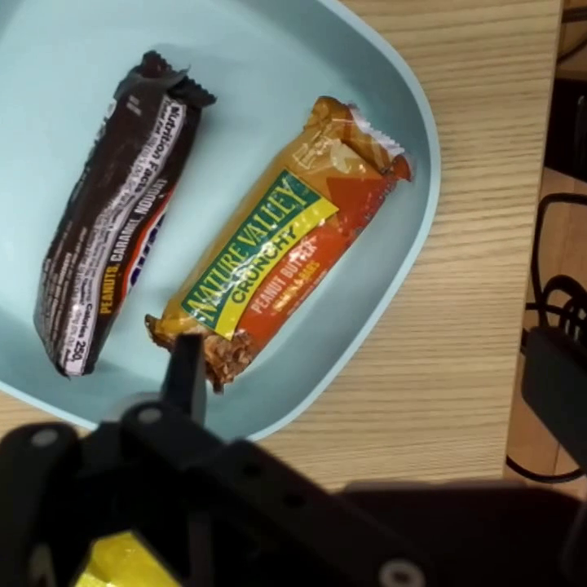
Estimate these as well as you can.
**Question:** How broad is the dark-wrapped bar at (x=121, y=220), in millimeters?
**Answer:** 33 millimetres

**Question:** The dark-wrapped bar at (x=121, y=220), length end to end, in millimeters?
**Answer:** 119 millimetres

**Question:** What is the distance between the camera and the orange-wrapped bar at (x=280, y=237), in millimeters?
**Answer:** 219 millimetres

